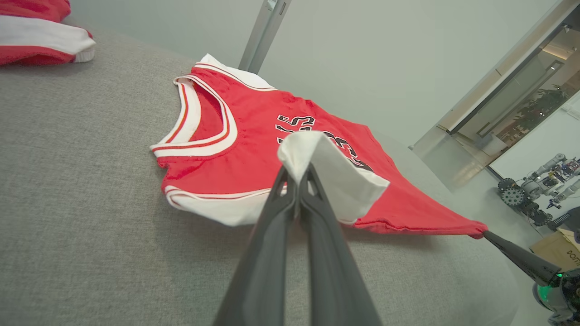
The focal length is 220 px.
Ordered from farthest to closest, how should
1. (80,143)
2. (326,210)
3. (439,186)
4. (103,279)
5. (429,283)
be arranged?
(439,186) → (429,283) → (80,143) → (103,279) → (326,210)

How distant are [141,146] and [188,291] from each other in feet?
0.44

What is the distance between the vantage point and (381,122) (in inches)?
42.41

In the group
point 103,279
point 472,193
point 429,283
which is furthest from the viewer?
point 472,193

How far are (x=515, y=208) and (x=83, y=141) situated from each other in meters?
3.84

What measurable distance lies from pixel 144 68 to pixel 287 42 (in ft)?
1.79

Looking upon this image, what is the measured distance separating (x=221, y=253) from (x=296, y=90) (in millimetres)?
760

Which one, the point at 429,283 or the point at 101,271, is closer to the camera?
the point at 101,271

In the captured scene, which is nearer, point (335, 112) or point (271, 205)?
point (271, 205)

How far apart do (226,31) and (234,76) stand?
380 mm

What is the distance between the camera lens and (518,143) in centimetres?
318.3

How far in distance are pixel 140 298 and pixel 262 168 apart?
0.15 m

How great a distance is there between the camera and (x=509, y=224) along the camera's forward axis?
2.20 meters

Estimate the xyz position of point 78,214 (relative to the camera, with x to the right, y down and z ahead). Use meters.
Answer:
(-0.146, 0.040, 0.145)

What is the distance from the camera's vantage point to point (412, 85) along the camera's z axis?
957 millimetres

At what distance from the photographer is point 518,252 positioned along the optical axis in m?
0.26

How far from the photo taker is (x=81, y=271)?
129 millimetres

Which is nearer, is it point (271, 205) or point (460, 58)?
point (271, 205)

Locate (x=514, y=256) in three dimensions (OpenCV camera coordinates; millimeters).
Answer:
(282, 127, 262)

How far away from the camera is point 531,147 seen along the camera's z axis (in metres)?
3.00

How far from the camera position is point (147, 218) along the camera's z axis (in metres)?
0.17

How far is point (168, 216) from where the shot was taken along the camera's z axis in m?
0.17

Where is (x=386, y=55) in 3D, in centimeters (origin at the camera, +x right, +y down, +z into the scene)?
(36.9, -38.7, 83.6)
